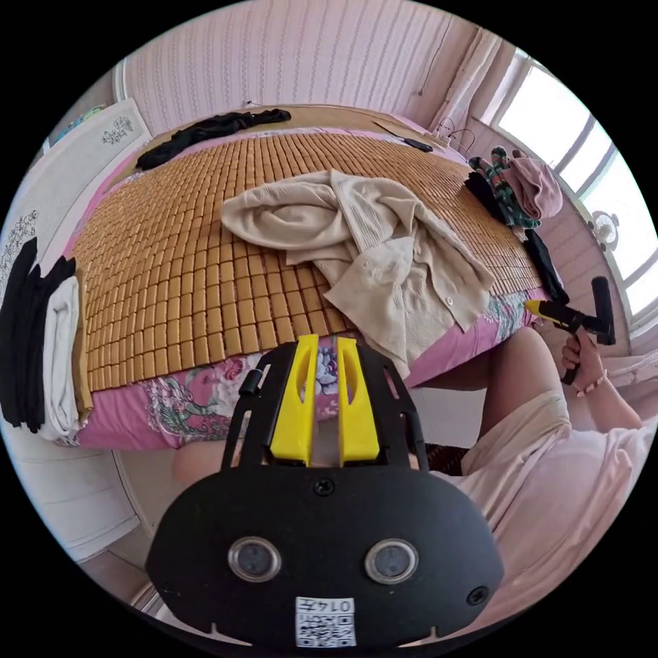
[request] Camera distance of the spot at x=235, y=232?
[reply] 28.2cm
[request] Seen from the camera, which is farther off, the spot at x=269, y=295 or the spot at x=432, y=495?
[reply] The spot at x=269, y=295
[request] Depth-wise, the spot at x=393, y=445 or the spot at x=175, y=345: which comes first?
[reply] The spot at x=393, y=445
[request] Tell me the distance between the camera and the spot at x=416, y=369.
[reply] 29.6cm
[request] What's the distance to the spot at x=425, y=232 from the camera position?
[reply] 33.7cm
[request] distance the spot at x=269, y=295 and the spot at x=235, y=232
[reply] 14.0cm
